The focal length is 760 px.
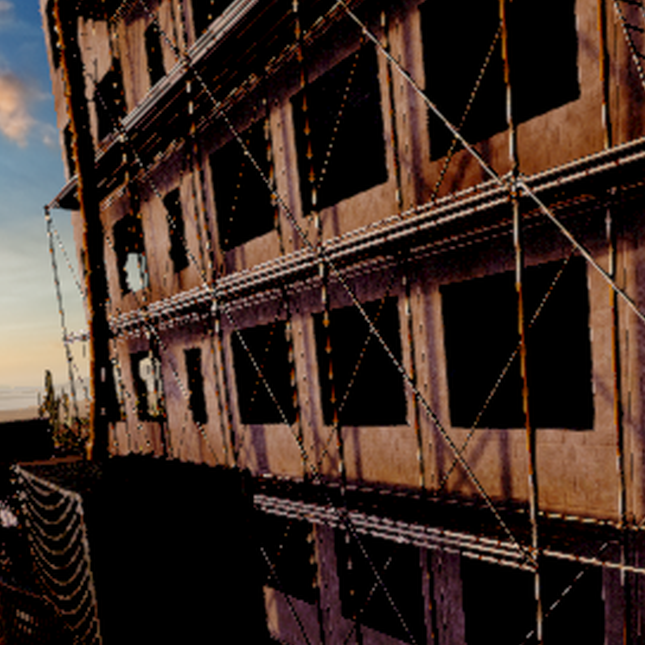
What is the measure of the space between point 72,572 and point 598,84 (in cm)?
996

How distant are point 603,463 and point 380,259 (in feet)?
17.3

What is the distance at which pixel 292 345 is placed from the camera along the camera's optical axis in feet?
51.5

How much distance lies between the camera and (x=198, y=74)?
14.8m

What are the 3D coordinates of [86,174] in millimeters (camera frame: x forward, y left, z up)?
(19410, 5327, 3146)

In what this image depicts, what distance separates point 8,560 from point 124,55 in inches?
560

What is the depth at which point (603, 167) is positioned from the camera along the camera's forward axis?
7.17 meters

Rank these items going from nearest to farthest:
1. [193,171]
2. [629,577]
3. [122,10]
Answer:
[629,577]
[193,171]
[122,10]

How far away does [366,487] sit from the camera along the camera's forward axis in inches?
550

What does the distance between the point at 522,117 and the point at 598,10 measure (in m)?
4.70

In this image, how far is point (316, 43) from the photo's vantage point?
14.8 metres

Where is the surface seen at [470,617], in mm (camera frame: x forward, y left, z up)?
(11631, -2430, -4854)

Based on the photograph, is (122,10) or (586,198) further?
(122,10)

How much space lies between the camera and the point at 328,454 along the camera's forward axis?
1511 cm

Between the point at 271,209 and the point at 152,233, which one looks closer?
the point at 271,209

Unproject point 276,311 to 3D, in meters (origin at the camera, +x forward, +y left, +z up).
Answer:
(16.70, 0.92, 0.08)

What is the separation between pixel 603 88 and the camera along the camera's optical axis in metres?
8.99

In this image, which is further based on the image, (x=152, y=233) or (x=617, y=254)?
(x=152, y=233)

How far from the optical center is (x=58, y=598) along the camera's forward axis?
1335 cm

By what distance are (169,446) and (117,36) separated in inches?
437

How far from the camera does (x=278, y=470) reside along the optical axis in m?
17.0

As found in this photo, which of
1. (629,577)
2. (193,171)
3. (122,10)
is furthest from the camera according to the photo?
(122,10)

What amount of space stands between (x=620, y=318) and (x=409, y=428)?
4667mm
